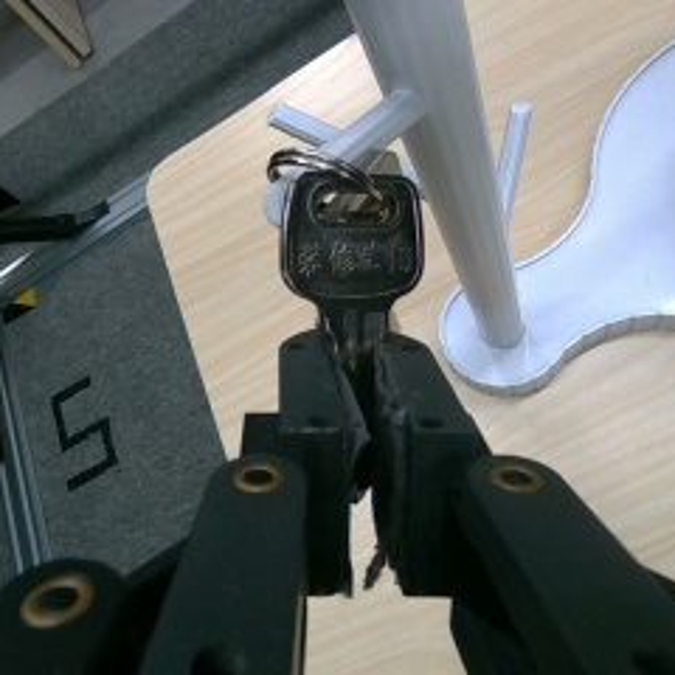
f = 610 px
Query: I'm curious how wide the key near (352,248) is. [mm]
Result: 26 millimeters
Query: Give the depth of the key near (352,248) relative to the camera. [mm]
Result: About 114 millimeters.
